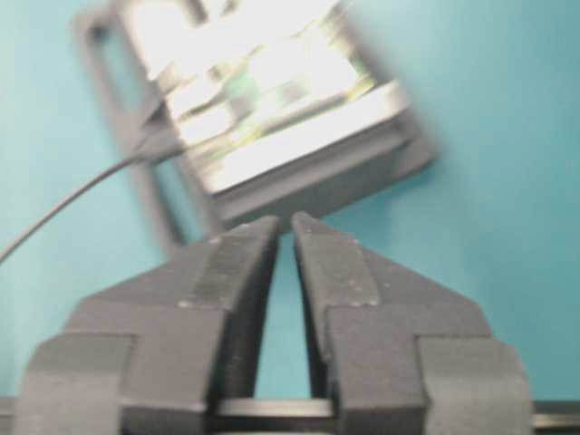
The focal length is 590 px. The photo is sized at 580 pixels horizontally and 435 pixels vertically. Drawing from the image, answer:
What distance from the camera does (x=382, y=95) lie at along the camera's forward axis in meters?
0.270

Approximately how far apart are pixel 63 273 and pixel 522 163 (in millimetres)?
262

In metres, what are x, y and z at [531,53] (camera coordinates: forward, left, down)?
(0.336, -0.140, -0.098)

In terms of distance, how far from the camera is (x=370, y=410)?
69 millimetres

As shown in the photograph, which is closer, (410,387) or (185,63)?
(410,387)

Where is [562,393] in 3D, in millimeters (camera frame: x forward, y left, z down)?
(279, -131, 80)

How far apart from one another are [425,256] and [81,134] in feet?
0.737

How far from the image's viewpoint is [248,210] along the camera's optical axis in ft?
0.836

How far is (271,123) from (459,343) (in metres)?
0.197

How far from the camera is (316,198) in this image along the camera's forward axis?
275 mm

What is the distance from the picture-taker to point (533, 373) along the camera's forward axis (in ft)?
0.934

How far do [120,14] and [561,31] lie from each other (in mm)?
244

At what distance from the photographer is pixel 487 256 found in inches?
12.36

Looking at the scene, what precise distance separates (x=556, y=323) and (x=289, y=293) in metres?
0.136

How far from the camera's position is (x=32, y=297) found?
0.327 metres

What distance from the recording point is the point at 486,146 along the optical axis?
1.079ft

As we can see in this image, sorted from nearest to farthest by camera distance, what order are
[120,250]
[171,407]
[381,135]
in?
[171,407] → [381,135] → [120,250]

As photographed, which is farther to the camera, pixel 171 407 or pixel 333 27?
pixel 333 27

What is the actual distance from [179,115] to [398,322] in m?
0.206

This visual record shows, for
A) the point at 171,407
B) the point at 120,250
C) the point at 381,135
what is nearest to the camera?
the point at 171,407

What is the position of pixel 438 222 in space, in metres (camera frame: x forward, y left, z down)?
(0.322, -0.083, -0.002)

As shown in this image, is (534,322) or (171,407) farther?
(534,322)

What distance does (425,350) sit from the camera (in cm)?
7.8
